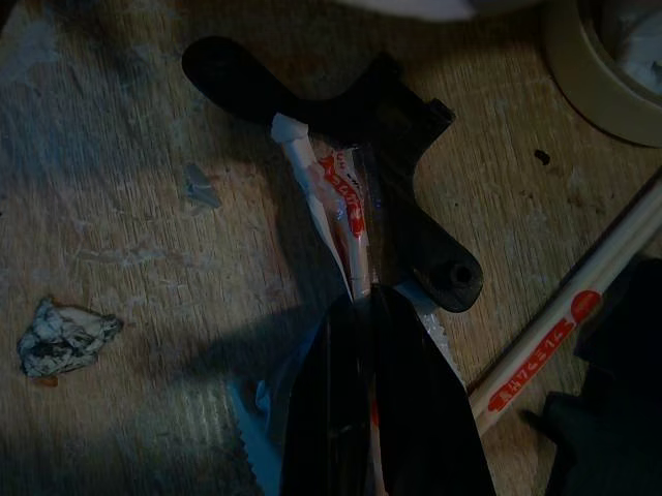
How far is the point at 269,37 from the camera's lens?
0.154 meters

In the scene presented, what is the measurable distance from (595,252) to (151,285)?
0.529 ft

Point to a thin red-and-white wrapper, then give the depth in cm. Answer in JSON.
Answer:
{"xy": [333, 202], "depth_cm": 10.1}

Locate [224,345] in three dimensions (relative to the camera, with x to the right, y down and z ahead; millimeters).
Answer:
(-37, 36, 146)

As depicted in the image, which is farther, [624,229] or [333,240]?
[624,229]

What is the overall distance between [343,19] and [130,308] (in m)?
0.131

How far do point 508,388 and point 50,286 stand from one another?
0.535 ft

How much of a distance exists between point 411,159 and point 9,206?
13.9 centimetres

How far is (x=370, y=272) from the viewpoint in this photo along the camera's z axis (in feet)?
0.374

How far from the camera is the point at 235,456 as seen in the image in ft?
0.469

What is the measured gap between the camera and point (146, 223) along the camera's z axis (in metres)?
0.147

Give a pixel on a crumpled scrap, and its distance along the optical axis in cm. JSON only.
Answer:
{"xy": [62, 335], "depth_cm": 13.5}

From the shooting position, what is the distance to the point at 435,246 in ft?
0.436

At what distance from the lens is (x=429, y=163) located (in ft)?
0.508

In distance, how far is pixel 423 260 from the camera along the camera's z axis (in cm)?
13.2

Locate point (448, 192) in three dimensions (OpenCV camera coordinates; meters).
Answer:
(0.043, -0.019, 0.154)

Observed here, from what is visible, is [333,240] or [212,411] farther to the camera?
[212,411]

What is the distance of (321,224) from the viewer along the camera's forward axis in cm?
9.9

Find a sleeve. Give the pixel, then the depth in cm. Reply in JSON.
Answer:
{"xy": [559, 331], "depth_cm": 14.8}
